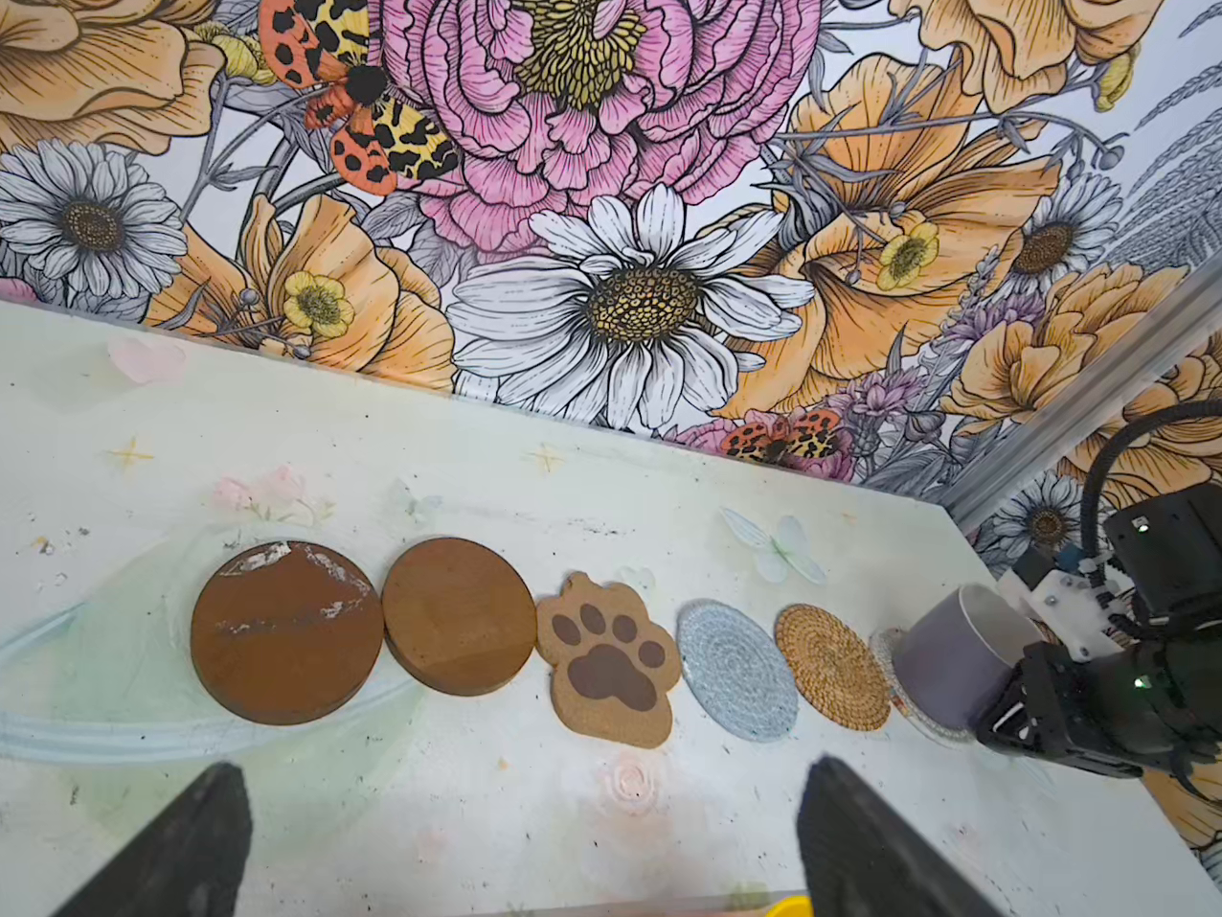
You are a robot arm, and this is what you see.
Prompt: I'm wondering whether the scratched brown disc seen at [286, 608] is less wide than 7 inches.
a: Yes
b: No
Response: a

Prompt: Depth of the scratched brown disc seen at [286, 608] from the viewer?
a: 31.6 inches
b: 15.4 inches
Response: b

